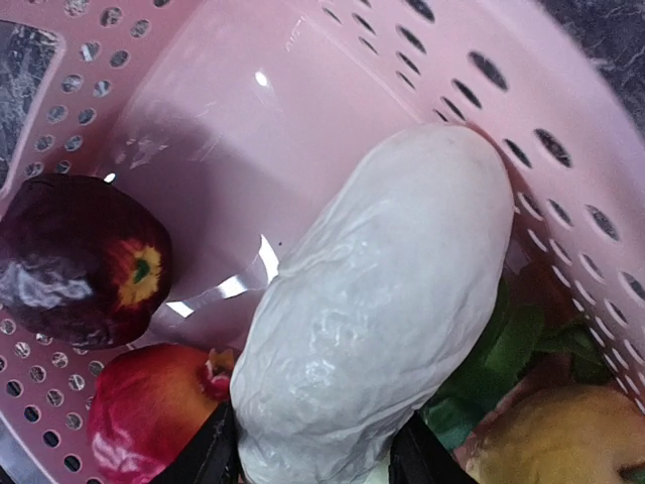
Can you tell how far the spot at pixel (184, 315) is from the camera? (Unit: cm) The spot at pixel (184, 315) sits about 15.1 cm away.
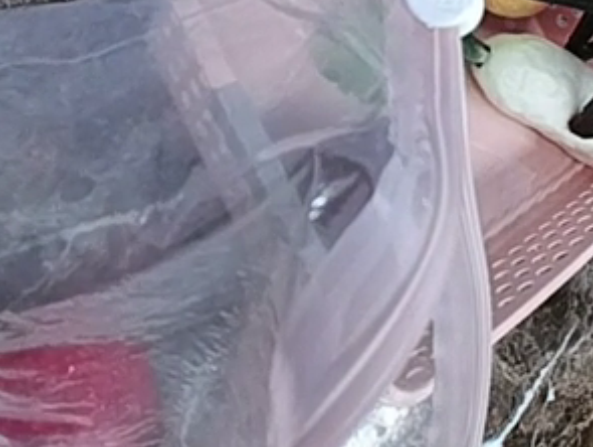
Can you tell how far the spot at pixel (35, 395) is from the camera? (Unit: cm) The spot at pixel (35, 395) sits about 24.2 cm away.
